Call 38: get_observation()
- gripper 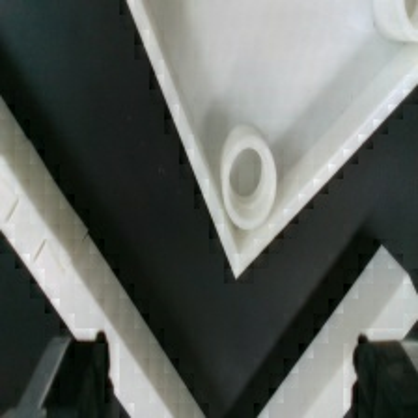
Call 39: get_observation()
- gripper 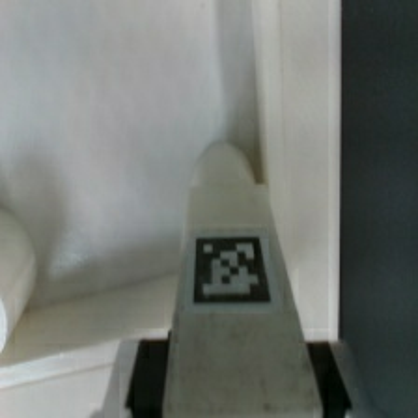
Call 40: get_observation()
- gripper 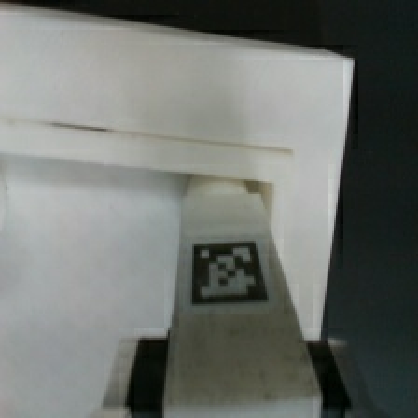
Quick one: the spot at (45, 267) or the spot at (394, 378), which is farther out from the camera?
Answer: spot at (394, 378)
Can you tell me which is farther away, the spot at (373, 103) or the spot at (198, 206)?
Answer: spot at (373, 103)
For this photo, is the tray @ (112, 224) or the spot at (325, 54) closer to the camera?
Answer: spot at (325, 54)
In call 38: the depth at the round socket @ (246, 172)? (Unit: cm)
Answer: 20.3
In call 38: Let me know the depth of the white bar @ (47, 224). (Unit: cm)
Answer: 18.0
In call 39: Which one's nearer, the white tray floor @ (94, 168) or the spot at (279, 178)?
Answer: spot at (279, 178)
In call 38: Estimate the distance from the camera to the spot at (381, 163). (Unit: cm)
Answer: 20.7
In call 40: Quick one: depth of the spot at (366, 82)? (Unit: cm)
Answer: 14.0
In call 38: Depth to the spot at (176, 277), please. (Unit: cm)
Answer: 21.5
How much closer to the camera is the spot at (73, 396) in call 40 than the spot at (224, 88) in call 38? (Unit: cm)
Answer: 2.6
